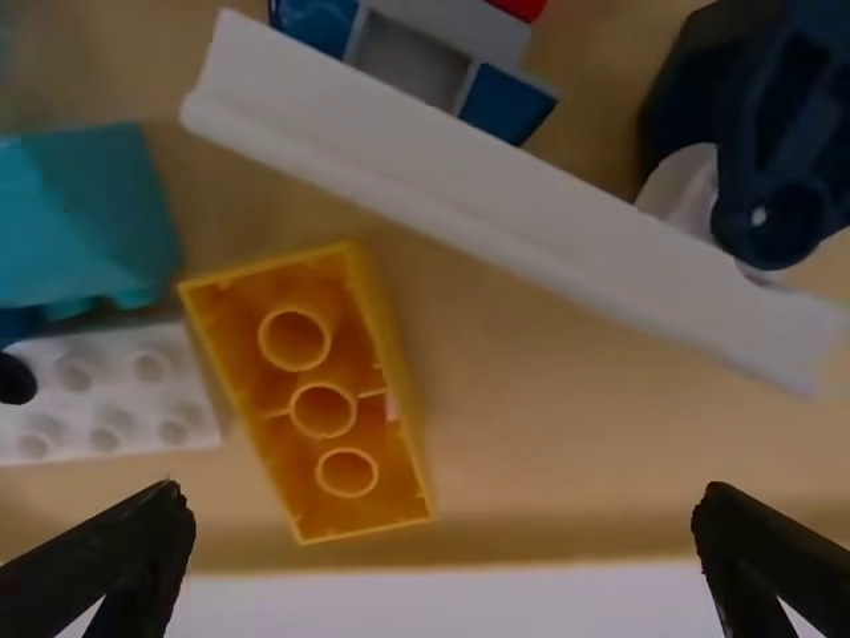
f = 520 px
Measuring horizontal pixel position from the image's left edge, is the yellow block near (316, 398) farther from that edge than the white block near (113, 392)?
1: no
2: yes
2
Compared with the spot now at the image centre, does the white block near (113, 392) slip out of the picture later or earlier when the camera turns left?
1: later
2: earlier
1
